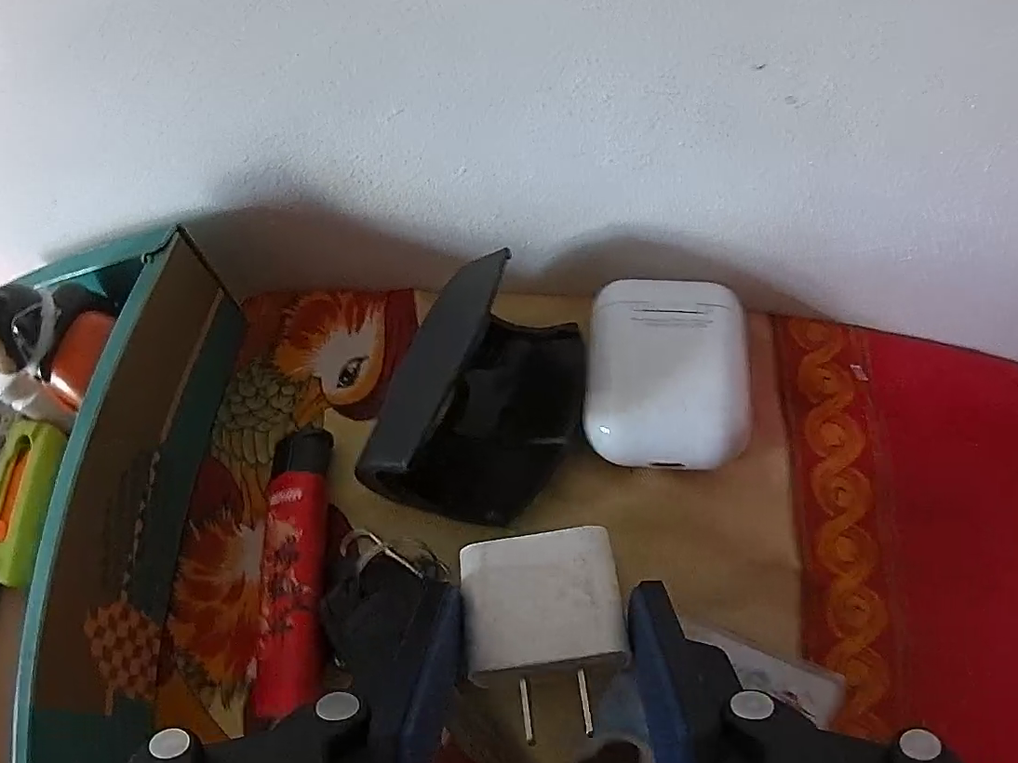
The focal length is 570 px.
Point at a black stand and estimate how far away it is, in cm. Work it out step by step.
Location: (475, 404)
Opposite edges: (407, 352), (572, 442)
Apparent span = sqrt((572 - 407)^2 + (442 - 352)^2) = 188 px
Real span ≈ 5.0 cm
Distance from the camera = focal length * real span / apparent span = 570 * 5.0 / 188 = 15.2 cm
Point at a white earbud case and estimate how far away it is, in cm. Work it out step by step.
Location: (670, 385)
Opposite edges: (587, 371), (750, 378)
Apparent span = sqrt((750 - 587)^2 + (378 - 371)^2) = 163 px
Real span ≈ 4.4 cm
Distance from the camera = focal length * real span / apparent span = 570 * 4.4 / 163 = 15.4 cm
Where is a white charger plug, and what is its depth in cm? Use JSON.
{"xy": [544, 604], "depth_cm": 11.4}
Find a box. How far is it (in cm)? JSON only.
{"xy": [84, 534], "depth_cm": 11.7}
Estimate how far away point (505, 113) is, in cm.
12.4
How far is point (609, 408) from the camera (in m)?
0.148
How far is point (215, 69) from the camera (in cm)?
11.2
